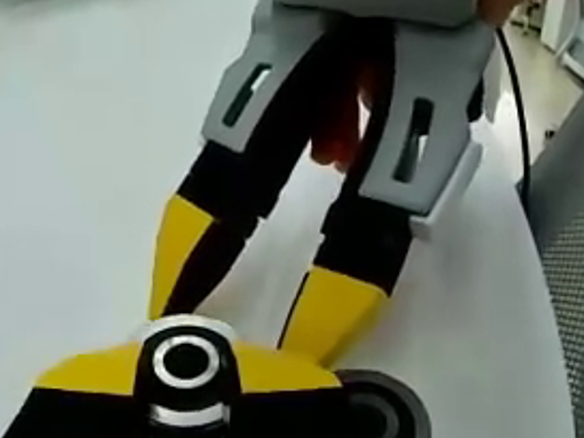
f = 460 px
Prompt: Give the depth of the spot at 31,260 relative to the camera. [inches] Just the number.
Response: 6.7

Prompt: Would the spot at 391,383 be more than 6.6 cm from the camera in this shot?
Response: Yes

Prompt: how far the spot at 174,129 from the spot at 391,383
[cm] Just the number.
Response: 20.9

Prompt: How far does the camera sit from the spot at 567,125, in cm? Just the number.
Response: 24.4

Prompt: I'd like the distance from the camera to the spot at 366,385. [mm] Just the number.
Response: 127

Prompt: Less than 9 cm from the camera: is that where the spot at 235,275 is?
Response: No

